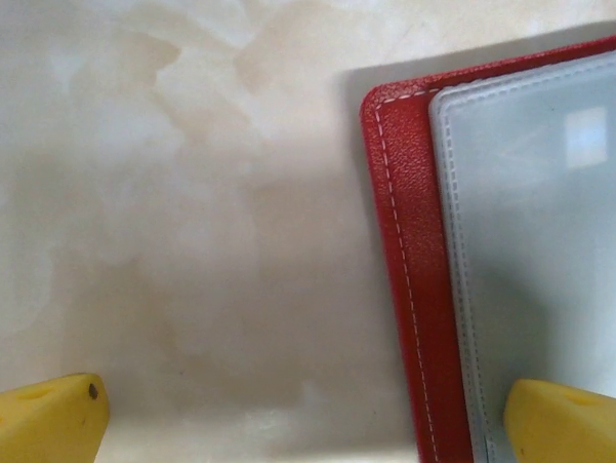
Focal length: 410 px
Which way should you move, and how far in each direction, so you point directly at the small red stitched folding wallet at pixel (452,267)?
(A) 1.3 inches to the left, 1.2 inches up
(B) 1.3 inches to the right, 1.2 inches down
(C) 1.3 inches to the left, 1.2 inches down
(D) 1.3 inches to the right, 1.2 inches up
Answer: (D) 1.3 inches to the right, 1.2 inches up
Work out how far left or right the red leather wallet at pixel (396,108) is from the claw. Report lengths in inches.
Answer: 0.7 inches to the right
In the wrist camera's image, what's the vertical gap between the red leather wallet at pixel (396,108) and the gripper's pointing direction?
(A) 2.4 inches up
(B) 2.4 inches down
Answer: (A) 2.4 inches up
